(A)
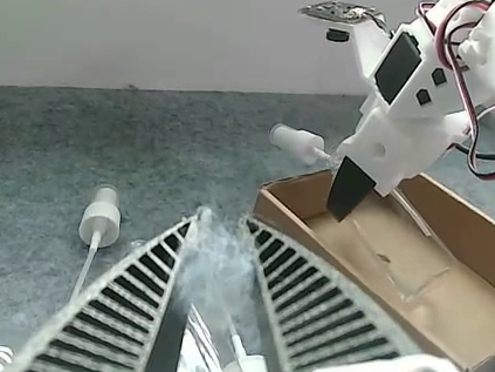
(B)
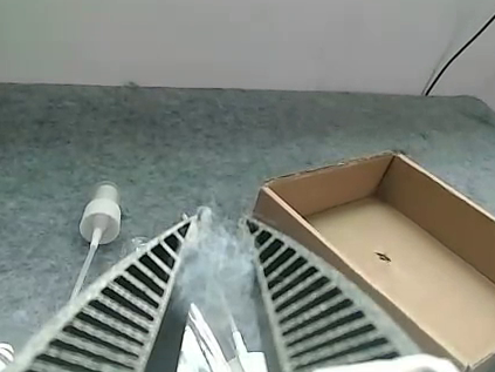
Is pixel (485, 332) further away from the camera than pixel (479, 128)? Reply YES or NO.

NO.

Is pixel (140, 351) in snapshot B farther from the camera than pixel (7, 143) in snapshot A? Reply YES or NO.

NO.

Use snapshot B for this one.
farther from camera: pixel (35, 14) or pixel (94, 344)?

pixel (35, 14)

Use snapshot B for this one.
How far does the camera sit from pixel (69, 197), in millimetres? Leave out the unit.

345

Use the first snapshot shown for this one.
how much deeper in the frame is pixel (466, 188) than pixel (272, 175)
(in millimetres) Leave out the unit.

79

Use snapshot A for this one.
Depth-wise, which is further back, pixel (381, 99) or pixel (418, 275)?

pixel (418, 275)

